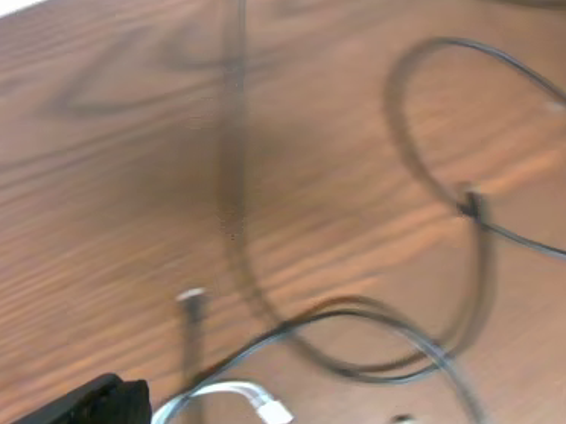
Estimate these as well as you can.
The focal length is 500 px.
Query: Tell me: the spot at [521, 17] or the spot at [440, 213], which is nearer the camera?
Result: The spot at [440, 213].
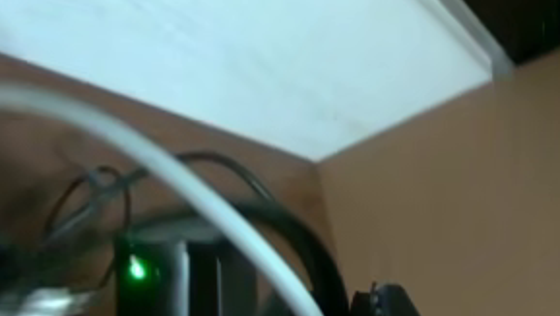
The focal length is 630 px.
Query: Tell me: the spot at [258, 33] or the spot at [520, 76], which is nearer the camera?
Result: The spot at [258, 33].
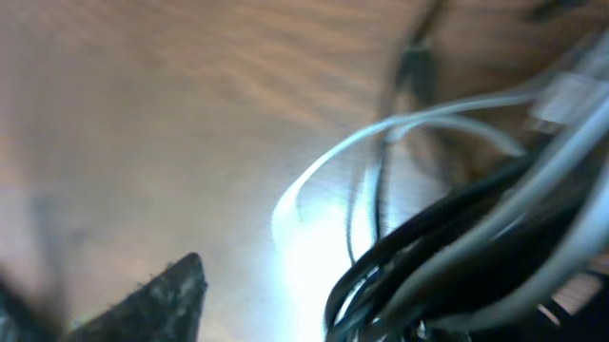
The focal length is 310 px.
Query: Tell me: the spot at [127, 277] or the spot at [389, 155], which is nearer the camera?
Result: The spot at [389, 155].
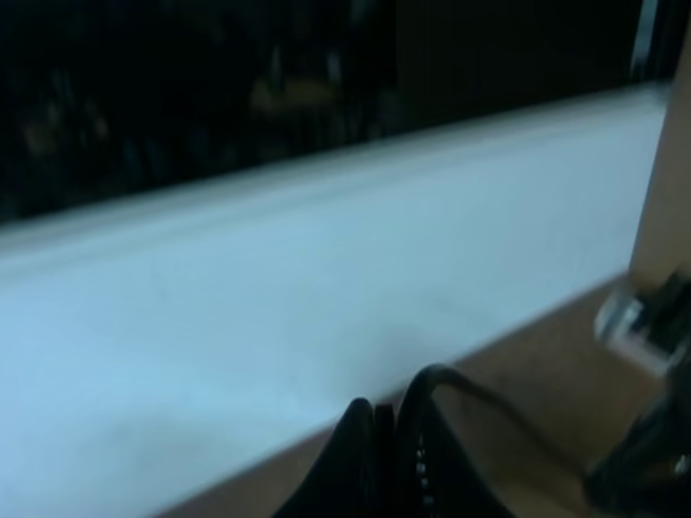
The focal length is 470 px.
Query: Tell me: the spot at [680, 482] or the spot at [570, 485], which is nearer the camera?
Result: The spot at [680, 482].
